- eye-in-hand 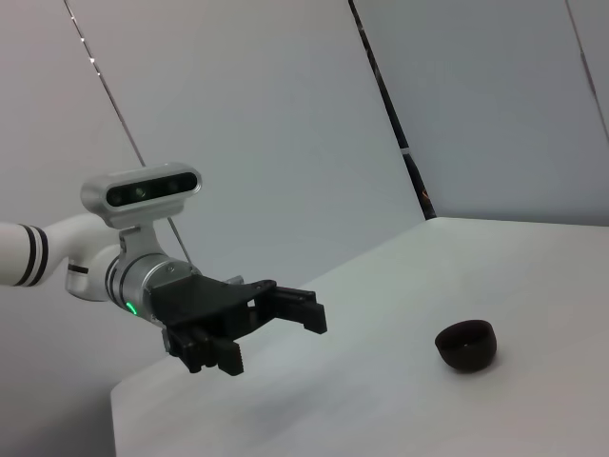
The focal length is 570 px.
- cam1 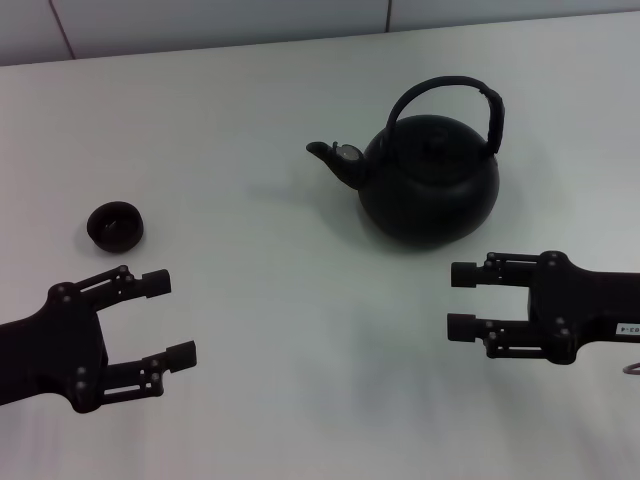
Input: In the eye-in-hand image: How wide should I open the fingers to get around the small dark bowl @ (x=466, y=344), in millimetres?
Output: The small dark bowl @ (x=466, y=344): about 50 mm.
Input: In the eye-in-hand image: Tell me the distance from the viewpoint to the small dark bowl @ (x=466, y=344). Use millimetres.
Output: I'd estimate 513 mm.
